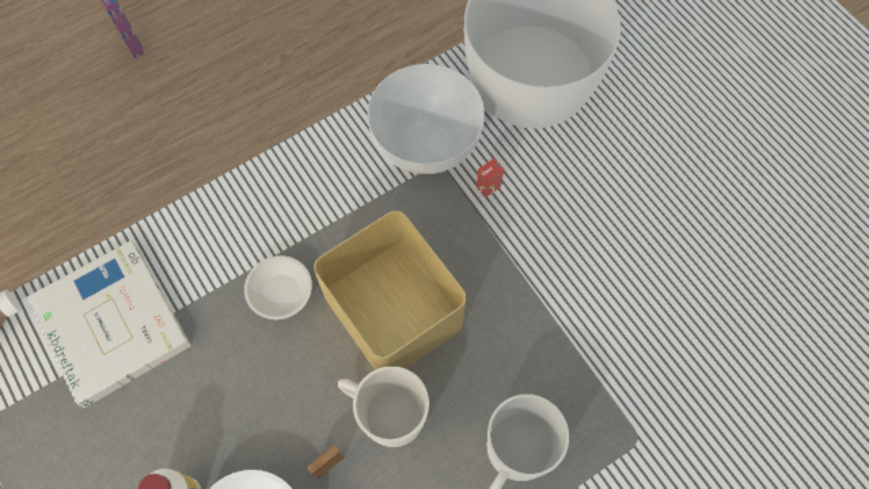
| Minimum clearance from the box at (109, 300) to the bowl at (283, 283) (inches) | 3 |
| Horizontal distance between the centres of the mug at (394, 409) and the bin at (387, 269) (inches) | 5 |
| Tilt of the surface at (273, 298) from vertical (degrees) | 89 |
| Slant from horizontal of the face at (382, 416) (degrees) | 0 |
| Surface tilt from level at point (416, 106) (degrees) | 41 |
